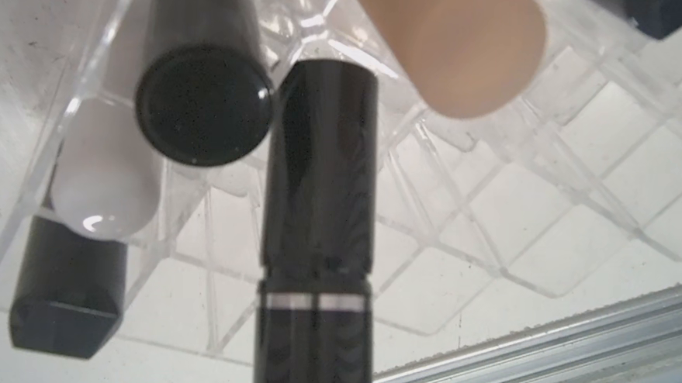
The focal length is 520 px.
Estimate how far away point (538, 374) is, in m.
0.32
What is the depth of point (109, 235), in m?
0.10
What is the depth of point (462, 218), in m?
0.23
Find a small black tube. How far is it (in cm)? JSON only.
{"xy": [70, 284], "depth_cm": 10.2}
